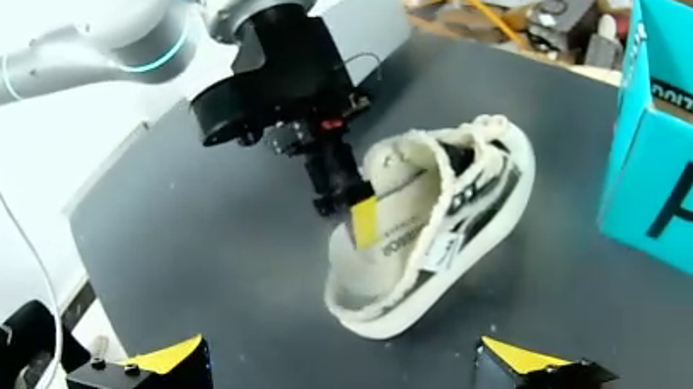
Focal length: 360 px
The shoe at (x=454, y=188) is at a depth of 24.7 centimeters.
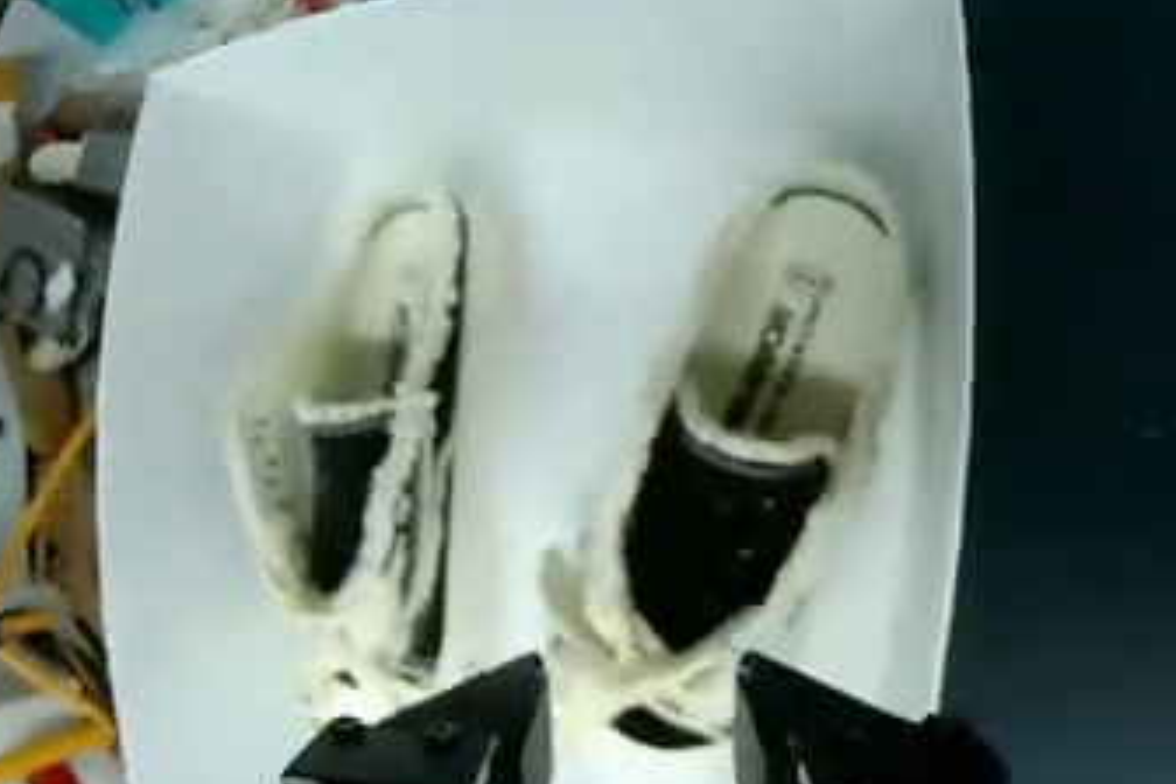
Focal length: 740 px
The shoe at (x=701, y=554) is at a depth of 24.1 centimeters.
